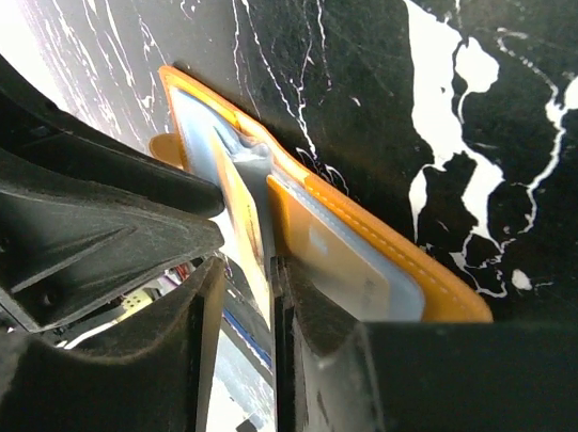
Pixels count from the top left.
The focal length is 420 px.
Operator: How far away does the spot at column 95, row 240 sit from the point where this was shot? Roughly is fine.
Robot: roughly 155 millimeters
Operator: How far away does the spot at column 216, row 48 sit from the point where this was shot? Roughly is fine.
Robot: roughly 137 millimeters
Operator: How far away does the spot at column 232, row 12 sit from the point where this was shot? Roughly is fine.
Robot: roughly 119 millimeters
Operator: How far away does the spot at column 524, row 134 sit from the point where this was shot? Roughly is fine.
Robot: roughly 70 millimeters
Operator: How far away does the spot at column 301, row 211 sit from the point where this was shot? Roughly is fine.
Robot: roughly 121 millimeters
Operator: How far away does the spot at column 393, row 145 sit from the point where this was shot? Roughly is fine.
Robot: roughly 95 millimeters
